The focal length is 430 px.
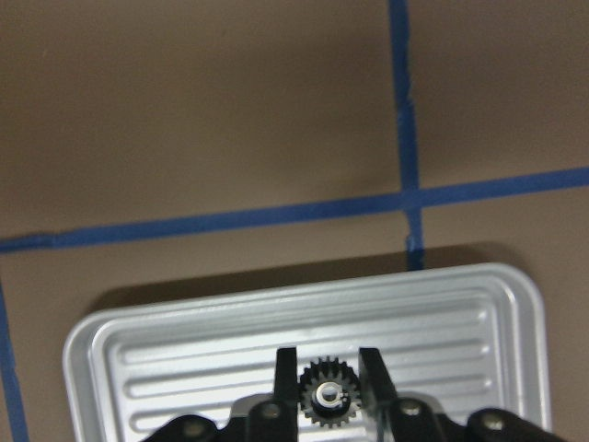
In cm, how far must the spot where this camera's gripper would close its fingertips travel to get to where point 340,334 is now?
8.9

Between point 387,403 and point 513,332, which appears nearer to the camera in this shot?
point 387,403

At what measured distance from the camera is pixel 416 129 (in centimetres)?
24.1

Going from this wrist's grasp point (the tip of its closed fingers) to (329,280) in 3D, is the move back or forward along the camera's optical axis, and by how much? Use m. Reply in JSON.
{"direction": "forward", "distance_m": 0.088}

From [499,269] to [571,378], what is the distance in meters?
0.079

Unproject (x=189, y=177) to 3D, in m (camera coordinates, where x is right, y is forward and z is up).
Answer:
(-0.062, 0.247, 0.025)

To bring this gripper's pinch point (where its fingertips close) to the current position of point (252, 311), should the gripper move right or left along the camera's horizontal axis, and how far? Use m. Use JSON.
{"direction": "left", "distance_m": 0.037}

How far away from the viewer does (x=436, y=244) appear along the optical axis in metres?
0.246

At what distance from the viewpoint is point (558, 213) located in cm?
24.3

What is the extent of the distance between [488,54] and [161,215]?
0.205 metres

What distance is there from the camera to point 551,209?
0.243m

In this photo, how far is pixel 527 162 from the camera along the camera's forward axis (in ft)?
0.790

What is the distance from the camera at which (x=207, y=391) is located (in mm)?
252

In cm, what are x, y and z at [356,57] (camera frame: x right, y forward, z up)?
(3.4, 23.9, 9.1)

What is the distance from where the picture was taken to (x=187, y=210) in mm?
248

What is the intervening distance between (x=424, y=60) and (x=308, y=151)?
82 millimetres

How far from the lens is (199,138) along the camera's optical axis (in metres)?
0.245

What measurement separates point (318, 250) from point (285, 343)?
5.7 cm

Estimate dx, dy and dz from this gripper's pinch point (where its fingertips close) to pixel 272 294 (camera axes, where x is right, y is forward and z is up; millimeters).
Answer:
(-25, 88, 15)

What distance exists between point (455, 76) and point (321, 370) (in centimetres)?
18.0

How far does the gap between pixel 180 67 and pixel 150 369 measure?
175mm

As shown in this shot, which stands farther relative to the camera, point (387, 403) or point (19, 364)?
point (19, 364)

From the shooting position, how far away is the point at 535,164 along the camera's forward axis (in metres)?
0.241

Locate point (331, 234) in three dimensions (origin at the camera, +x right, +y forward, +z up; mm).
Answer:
(20, 247, -8)

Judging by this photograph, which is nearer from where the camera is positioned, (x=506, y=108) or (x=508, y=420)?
(x=508, y=420)
